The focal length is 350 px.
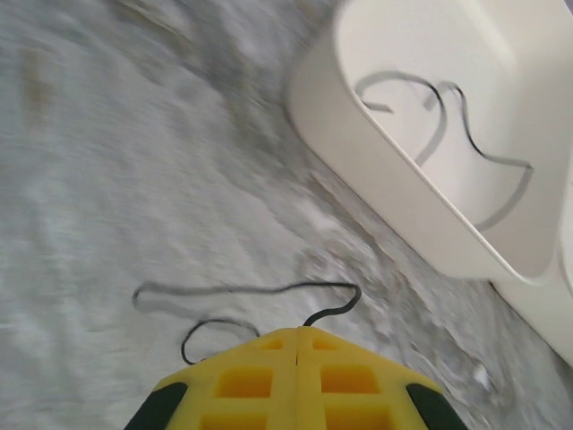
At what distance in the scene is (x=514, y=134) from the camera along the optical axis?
40.4 cm

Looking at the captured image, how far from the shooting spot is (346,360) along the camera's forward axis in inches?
2.84

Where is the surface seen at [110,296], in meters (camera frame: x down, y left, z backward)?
(0.043, 0.095, -0.184)

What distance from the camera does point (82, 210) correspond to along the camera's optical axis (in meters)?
0.18

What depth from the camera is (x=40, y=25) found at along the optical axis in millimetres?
191

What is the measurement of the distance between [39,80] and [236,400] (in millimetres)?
206

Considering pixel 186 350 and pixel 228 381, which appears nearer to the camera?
pixel 228 381

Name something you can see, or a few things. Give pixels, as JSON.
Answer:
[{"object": "black cable", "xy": [242, 289]}]

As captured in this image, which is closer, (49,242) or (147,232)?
(49,242)

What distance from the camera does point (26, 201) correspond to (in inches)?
6.81

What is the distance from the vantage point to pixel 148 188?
0.20 metres

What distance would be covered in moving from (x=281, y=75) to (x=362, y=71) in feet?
0.28

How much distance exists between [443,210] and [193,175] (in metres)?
0.16

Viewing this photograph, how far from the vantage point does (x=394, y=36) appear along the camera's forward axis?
13.66 inches

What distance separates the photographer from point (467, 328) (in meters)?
0.33

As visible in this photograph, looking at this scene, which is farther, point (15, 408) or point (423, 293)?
point (423, 293)

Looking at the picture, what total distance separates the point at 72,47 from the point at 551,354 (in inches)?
20.80

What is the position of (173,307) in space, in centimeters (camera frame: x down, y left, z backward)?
(5.2, 6.7, -19.9)
